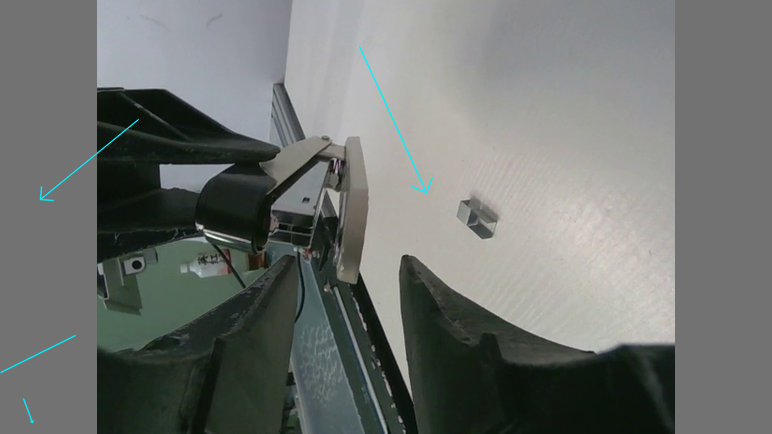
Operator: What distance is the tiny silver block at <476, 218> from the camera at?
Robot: 27.9 centimeters
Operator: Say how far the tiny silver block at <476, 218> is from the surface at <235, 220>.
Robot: 18.0 centimeters
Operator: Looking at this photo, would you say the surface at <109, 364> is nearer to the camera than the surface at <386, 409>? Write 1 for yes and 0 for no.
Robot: 1
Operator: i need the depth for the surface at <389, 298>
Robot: 41.9 centimeters
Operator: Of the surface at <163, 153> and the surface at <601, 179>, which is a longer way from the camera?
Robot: the surface at <601, 179>
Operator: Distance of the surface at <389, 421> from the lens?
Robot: 44.7 centimeters
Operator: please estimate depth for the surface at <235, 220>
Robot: 14.0 centimeters
